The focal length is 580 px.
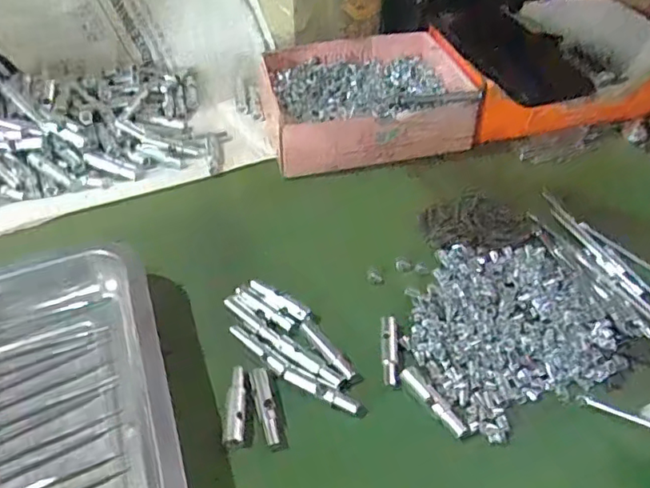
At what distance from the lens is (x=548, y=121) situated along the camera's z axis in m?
0.523

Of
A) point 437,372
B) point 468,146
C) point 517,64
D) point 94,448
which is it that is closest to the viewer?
point 94,448

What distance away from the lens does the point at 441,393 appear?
1.199 feet

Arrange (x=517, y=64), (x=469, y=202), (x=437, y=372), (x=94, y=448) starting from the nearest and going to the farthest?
(x=94, y=448)
(x=437, y=372)
(x=469, y=202)
(x=517, y=64)

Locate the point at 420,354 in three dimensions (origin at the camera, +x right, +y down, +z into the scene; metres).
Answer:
(0.063, 0.072, 0.386)

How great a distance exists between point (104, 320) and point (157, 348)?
75 mm

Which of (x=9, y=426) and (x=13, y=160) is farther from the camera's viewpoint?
(x=13, y=160)

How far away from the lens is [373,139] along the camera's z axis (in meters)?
0.492

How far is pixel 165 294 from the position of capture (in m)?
0.437

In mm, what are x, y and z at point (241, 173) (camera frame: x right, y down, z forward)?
(-75, -63, 515)

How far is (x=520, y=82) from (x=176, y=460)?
1.775 ft

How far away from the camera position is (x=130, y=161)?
51.6 centimetres

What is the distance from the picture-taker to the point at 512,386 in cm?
36.9

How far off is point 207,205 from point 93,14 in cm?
22.7

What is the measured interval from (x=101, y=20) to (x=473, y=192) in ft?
1.302

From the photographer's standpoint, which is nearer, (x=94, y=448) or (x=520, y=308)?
(x=94, y=448)

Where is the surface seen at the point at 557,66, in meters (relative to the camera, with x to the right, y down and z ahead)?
(0.236, -0.181, 0.601)

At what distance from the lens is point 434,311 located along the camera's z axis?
404 mm

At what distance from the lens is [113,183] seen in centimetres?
50.1

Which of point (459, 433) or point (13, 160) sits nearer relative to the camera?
point (459, 433)

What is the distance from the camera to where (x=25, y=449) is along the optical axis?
33.5cm

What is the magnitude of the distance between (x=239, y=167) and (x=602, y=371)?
12.73 inches

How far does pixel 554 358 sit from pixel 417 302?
9.4cm
